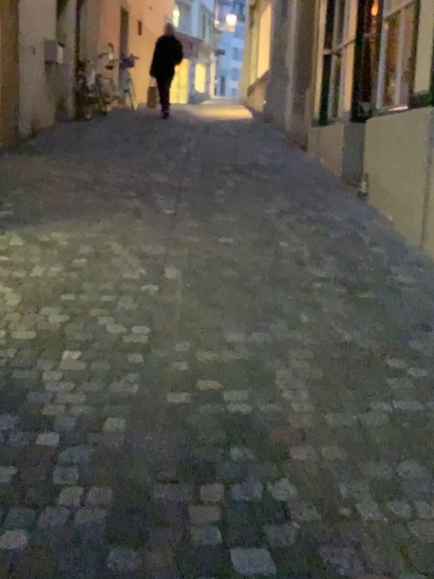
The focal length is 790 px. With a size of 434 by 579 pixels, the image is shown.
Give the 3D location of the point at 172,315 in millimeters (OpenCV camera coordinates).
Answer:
(-200, 115, 3563)

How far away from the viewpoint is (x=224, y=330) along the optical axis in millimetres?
3402

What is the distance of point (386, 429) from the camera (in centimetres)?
253

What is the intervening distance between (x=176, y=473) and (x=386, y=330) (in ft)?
4.74

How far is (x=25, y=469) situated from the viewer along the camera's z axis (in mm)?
2246

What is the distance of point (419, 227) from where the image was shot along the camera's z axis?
4711mm

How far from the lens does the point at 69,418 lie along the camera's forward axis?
255 centimetres

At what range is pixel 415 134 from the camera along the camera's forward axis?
4835mm

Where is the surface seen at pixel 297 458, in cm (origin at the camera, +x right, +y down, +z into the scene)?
(24, 49, 236)

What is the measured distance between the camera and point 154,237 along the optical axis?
193 inches

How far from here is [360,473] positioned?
228 cm

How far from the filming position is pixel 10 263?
167 inches

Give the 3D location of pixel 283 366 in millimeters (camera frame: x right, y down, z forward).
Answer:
(250, 291, 3026)

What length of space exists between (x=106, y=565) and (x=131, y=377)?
106 centimetres
